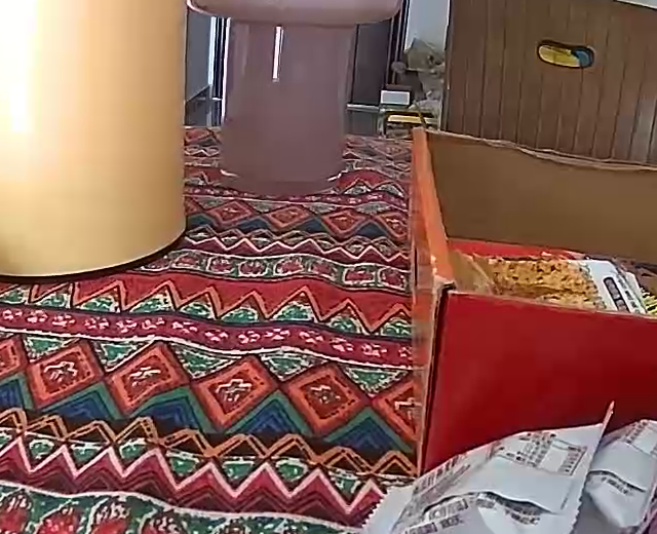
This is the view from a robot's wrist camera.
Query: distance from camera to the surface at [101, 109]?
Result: 0.356m
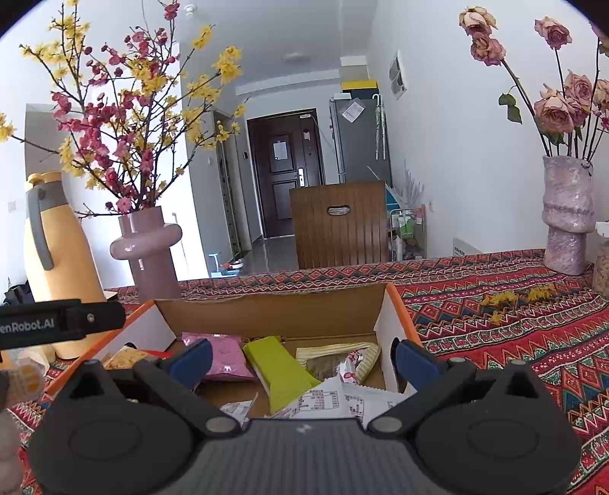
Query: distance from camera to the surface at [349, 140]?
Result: 2.710m
